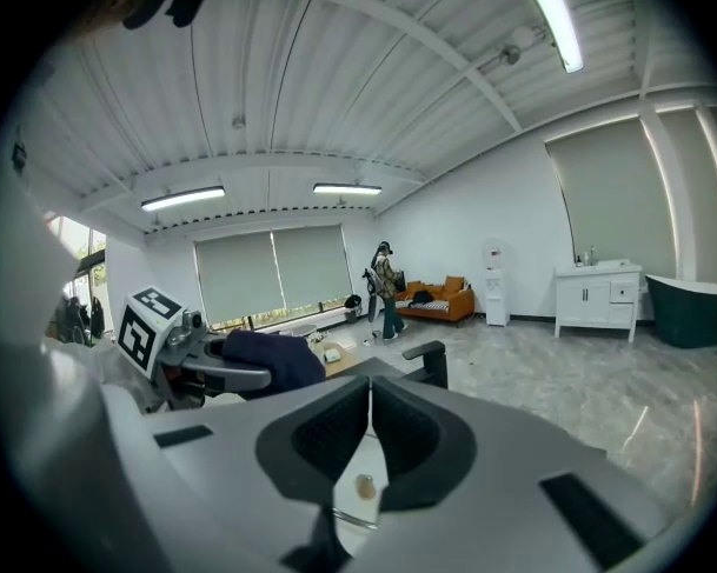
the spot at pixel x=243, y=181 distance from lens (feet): 7.3
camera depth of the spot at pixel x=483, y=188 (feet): 7.2
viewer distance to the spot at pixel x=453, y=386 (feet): 4.4
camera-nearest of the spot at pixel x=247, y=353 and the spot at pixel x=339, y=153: spot at pixel x=247, y=353
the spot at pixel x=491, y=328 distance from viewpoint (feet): 7.0
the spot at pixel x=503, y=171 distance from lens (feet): 6.1
